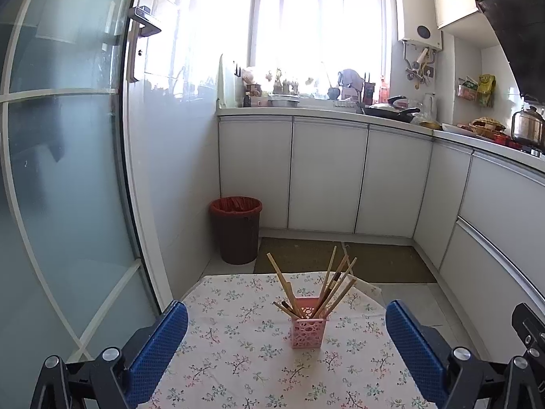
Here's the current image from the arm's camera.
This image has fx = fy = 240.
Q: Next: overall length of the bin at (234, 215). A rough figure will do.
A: 37 cm.
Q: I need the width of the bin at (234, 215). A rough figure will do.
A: 23 cm.
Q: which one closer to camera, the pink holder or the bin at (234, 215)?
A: The pink holder.
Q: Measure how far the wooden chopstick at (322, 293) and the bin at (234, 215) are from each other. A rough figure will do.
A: 69 cm.
